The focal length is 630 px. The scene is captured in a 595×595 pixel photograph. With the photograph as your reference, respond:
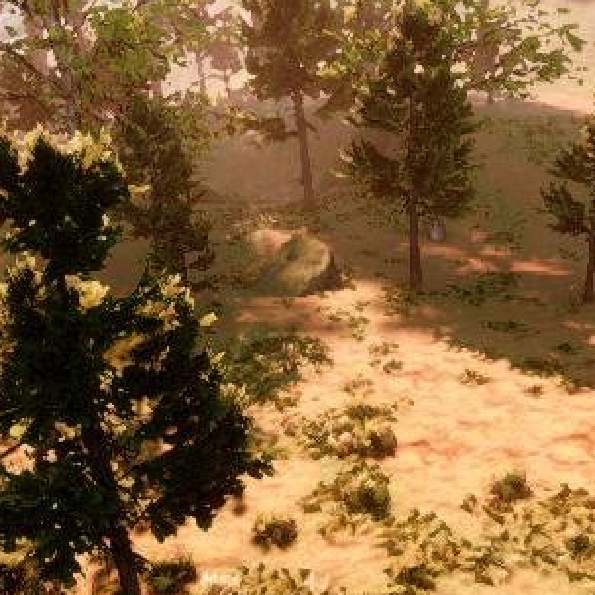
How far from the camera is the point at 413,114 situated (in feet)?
61.4

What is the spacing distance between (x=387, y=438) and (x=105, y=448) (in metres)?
6.02

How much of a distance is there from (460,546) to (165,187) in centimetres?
1435

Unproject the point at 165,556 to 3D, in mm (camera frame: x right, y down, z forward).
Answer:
(-1770, 3635, 9212)

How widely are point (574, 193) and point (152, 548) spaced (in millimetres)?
23077

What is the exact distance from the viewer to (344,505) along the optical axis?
10.2 m

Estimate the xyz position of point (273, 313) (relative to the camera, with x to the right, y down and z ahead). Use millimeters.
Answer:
(-581, 463, 19266)

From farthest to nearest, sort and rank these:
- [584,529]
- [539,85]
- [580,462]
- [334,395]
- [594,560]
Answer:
[539,85] > [334,395] > [580,462] > [584,529] > [594,560]

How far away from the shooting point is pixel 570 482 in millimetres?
9989

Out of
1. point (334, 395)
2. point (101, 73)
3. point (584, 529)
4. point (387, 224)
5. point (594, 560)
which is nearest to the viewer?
point (594, 560)

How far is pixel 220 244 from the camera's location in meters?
25.1

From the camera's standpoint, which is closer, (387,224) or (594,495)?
(594,495)

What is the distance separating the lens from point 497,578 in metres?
8.23

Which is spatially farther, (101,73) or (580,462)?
(101,73)

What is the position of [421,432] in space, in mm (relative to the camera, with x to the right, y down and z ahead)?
(2469, 2636, 12053)

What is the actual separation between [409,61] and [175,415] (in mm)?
14444

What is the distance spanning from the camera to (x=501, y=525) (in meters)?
9.23

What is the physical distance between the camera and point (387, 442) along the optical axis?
11535 mm

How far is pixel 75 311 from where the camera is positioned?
21.2 ft

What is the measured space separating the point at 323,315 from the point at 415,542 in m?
9.99

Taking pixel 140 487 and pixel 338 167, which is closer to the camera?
pixel 140 487

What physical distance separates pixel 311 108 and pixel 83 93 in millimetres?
20950

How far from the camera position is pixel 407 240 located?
25.9m
